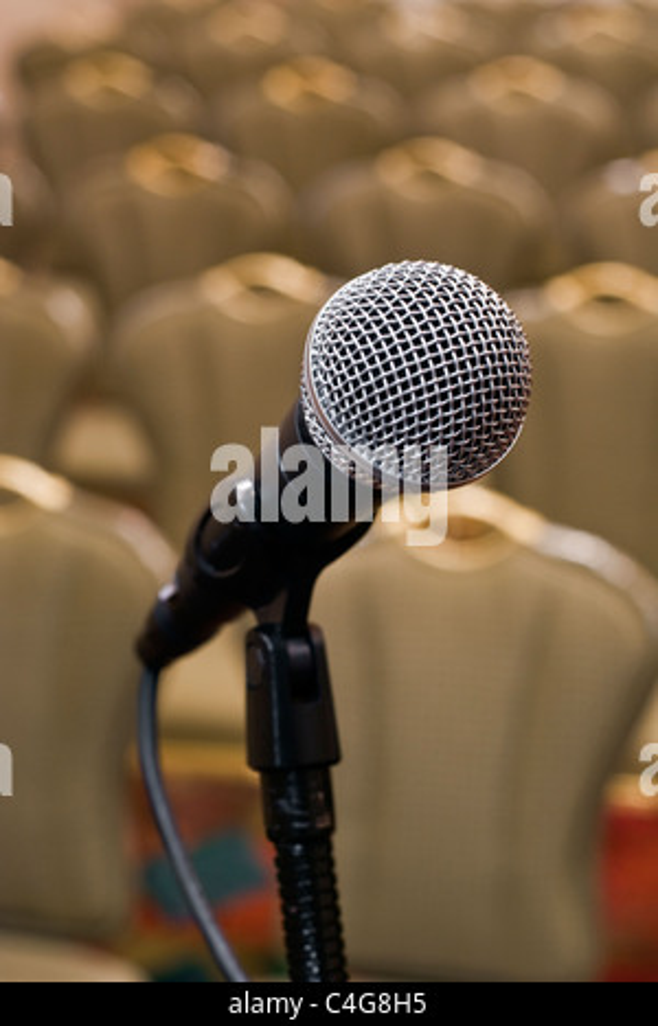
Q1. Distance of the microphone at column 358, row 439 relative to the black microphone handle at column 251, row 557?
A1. 6.4 cm.

